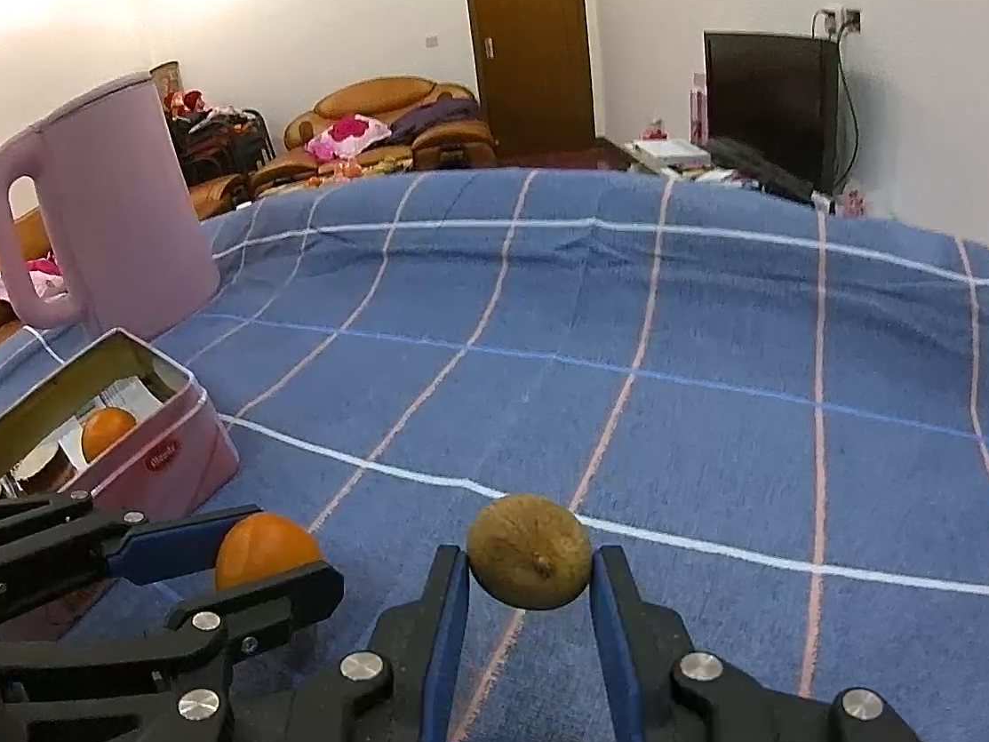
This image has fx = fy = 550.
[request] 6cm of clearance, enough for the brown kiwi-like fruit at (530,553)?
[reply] yes
